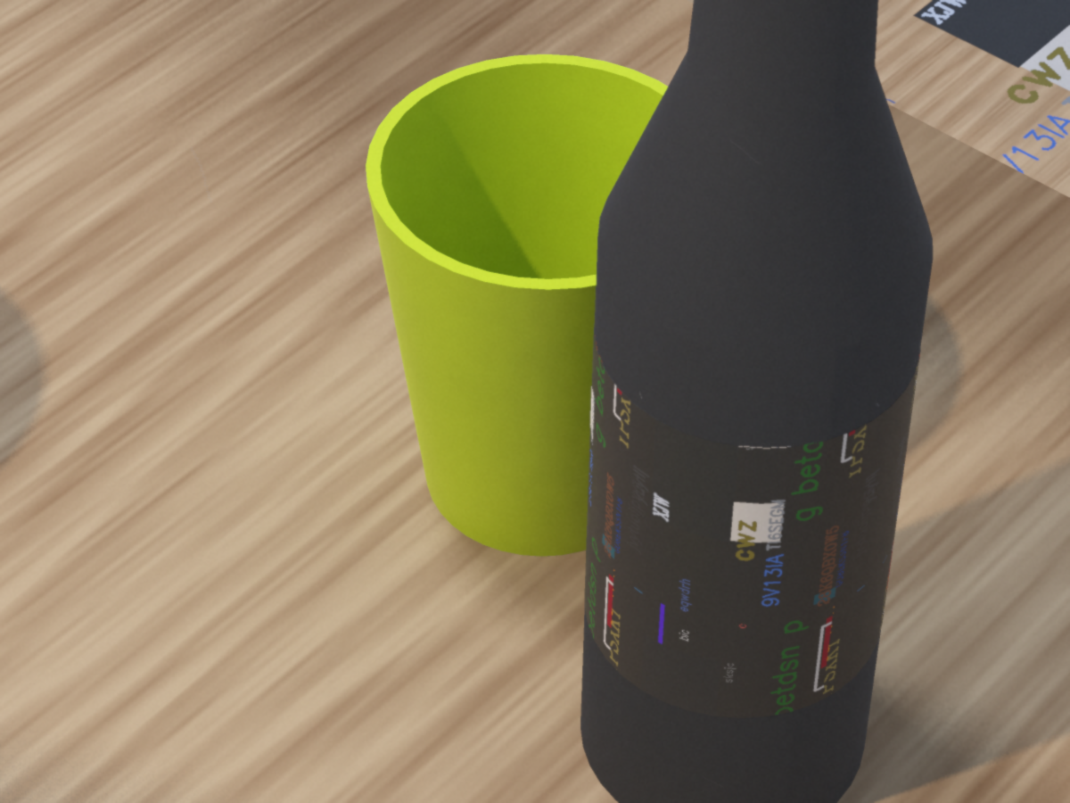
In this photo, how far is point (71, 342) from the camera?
2.364 feet

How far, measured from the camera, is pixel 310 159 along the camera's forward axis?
2.524 ft

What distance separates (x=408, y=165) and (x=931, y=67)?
1317 millimetres

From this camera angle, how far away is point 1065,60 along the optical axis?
1.93 meters

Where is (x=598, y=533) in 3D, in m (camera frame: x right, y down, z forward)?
(0.012, 0.025, 0.582)

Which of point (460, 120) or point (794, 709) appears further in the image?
point (460, 120)

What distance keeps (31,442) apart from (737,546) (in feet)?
0.69

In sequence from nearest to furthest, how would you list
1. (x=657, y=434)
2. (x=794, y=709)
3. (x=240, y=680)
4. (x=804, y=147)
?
(x=804, y=147), (x=657, y=434), (x=794, y=709), (x=240, y=680)

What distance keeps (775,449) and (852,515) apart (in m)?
0.03

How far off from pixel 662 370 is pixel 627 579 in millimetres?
59

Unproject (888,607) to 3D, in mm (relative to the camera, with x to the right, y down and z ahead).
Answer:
(77, 45, 664)

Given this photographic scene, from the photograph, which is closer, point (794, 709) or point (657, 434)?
point (657, 434)

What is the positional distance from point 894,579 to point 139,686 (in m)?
0.17

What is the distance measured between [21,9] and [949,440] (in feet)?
0.93

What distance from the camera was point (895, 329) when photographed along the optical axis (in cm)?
53.0

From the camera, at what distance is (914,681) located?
2.130 feet

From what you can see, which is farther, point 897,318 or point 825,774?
point 825,774

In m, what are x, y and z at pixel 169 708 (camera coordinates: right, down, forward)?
(-0.077, 0.065, 0.641)

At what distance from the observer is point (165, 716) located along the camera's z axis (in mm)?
640

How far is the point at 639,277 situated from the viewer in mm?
527

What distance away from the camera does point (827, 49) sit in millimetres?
495

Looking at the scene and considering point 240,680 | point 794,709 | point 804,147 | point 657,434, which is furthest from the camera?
point 240,680

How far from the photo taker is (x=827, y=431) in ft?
1.76
